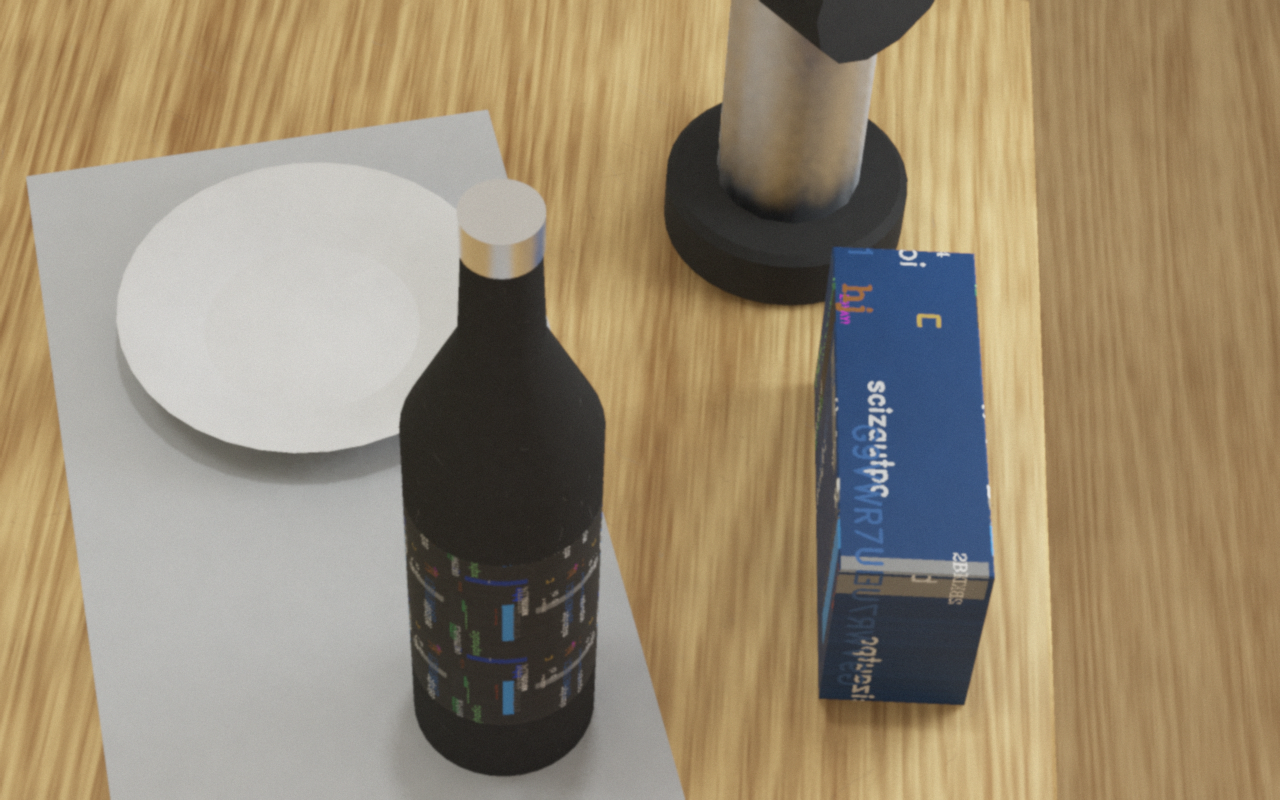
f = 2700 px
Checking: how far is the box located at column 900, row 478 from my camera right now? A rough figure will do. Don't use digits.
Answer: forty-three inches
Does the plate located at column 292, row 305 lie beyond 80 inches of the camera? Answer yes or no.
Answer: no
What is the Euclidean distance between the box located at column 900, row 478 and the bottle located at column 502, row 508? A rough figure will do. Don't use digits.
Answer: eight inches
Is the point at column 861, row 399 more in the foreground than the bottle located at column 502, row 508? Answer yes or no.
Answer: no
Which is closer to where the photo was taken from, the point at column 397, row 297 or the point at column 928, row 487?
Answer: the point at column 928, row 487
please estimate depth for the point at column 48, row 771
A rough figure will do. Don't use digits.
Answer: forty-four inches
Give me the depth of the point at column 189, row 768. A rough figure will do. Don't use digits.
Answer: forty-four inches
